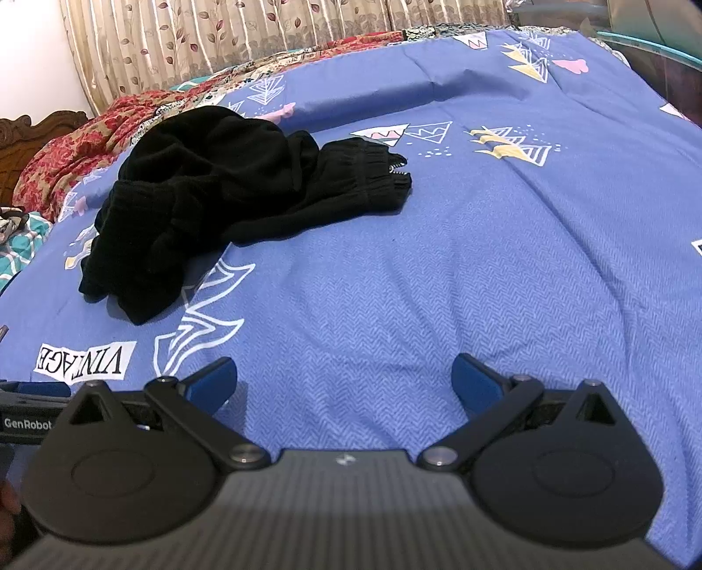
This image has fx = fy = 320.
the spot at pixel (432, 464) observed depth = 5.3 cm
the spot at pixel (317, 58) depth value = 66.1 cm
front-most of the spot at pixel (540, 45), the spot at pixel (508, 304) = the spot at pixel (508, 304)
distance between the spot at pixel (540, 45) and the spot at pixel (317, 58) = 51.2 cm
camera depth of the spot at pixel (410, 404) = 12.0 cm
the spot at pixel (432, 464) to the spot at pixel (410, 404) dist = 6.9 cm
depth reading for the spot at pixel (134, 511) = 3.4 cm
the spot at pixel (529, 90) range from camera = 42.7 cm
